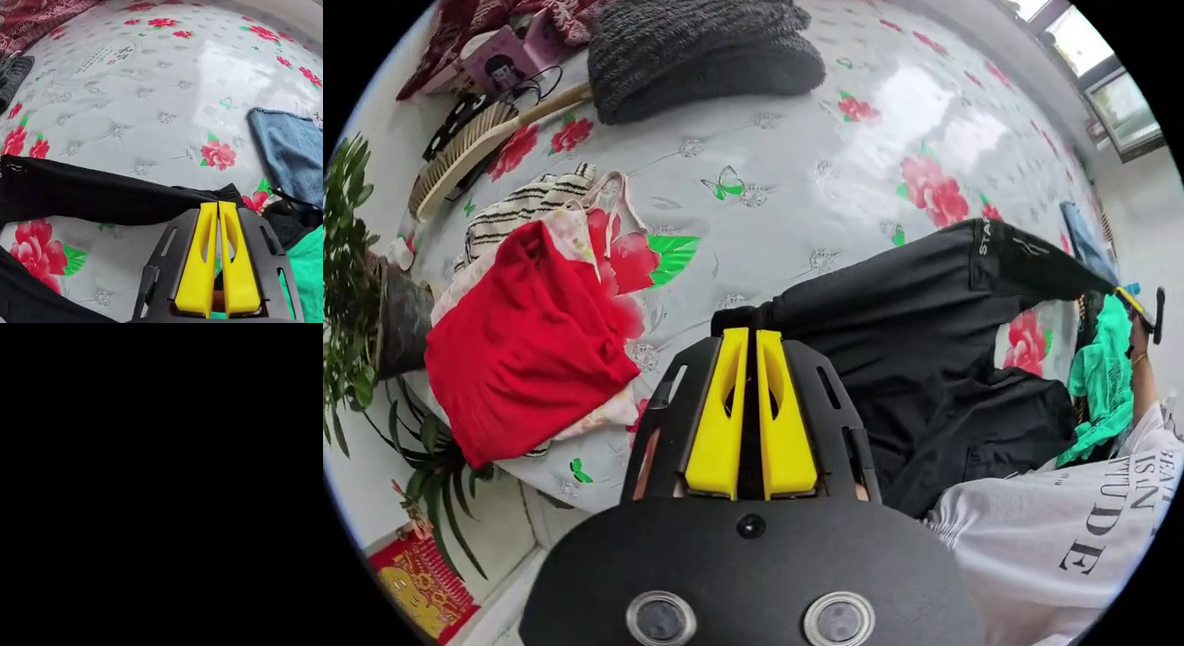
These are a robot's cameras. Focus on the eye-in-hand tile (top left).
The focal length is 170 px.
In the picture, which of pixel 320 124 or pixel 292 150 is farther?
pixel 320 124

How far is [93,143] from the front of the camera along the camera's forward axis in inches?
17.81

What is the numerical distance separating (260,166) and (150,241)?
33.9 centimetres

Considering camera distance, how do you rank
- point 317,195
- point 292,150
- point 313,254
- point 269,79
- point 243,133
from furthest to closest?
point 269,79
point 243,133
point 292,150
point 317,195
point 313,254

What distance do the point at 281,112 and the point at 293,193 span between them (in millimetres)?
290

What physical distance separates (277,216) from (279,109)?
0.411m

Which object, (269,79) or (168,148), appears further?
(269,79)

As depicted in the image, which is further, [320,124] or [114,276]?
[320,124]

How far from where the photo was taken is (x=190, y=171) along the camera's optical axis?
396mm

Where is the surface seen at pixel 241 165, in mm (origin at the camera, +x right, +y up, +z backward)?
(203, -3, -395)

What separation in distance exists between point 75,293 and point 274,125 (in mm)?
710

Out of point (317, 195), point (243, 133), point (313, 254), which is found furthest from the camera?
point (243, 133)

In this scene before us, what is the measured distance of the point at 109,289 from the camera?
0.293 m

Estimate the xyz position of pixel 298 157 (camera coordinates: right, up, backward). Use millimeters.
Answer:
(340, 31, -329)

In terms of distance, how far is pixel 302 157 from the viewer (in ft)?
1.053

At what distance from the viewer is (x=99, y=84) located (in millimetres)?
560

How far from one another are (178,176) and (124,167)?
13.2cm

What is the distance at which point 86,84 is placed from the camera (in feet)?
1.867

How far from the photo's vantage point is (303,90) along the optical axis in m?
0.549

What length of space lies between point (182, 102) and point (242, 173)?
272 millimetres

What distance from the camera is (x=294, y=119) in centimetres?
44.4

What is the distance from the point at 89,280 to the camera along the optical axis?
30.4cm

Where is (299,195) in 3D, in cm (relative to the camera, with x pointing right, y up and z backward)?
(31.6, -6.3, -28.9)
